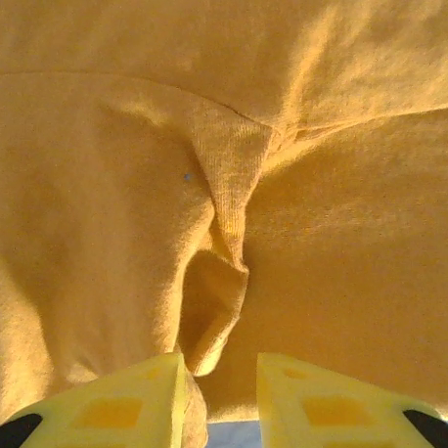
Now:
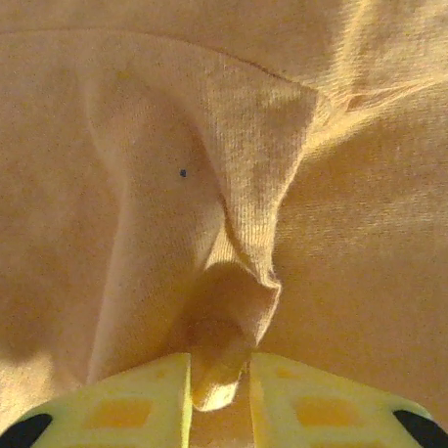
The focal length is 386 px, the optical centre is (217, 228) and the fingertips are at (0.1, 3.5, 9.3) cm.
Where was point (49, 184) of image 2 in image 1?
[63, 191]
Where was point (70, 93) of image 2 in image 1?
[86, 121]
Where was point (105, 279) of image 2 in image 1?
[109, 267]
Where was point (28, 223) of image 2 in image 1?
[44, 221]
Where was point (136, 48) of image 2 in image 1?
[141, 90]
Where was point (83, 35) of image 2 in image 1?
[99, 78]
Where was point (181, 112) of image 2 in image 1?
[173, 137]
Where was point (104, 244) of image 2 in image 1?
[109, 238]
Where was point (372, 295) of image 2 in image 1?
[318, 282]
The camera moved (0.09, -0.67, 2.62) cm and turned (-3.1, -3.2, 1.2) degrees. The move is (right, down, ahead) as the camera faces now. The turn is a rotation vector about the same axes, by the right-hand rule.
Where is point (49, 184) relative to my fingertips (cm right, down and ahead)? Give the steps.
Match in image 1: (63, 191)
Lens distortion: small
Without the rotation = (63, 191) rotated by (3.1, 3.2, -1.2) degrees = (86, 174)
Parallax in x = 86 - 49 = 37 px
Pixels from centre = 86 - 217 = -131 px
Depth = (focal length * move right - pixels from centre * move ahead) / parallax = (386 * 0.09 - (-131) * 2.62) / 37 = (34.74 - (-343.22)) / 37 = 377.96 / 37 = 10.2 cm
Right of the camera = (x - centre x) * depth / focal length = (49 - 217) * 10.2 / 386 = -4.4 cm
Down from the camera = (y - centre y) * depth / focal length = (184 - 228) * 10.2 / 386 = -1.2 cm
Offset = (right, down, depth) - fingertips = (-4.4, -1.2, 10.2) - (0.1, 3.5, 9.3) = (-4.5, -4.7, 0.9) cm
Between the fingers? no
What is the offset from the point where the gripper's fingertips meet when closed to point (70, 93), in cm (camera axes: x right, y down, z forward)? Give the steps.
Match in image 1: (86, 121)
Lens distortion: small
Without the rotation = (86, 121) rotated by (3.1, 3.2, -1.2) degrees = (105, 103)
Parallax in x = 105 - 70 = 35 px
Pixels from centre = 105 - 217 = -112 px
Depth = (focal length * move right - pixels from centre * move ahead) / parallax = (386 * 0.09 - (-112) * 2.62) / 35 = (34.74 - (-293.44)) / 35 = 328.18 / 35 = 9.4 cm
Right of the camera = (x - centre x) * depth / focal length = (70 - 217) * 9.4 / 386 = -3.6 cm
Down from the camera = (y - centre y) * depth / focal length = (93 - 228) * 9.4 / 386 = -3.3 cm
Offset = (right, down, depth) - fingertips = (-3.6, -3.3, 9.4) - (0.1, 3.5, 9.3) = (-3.7, -6.8, 0.1) cm
Between the fingers? no
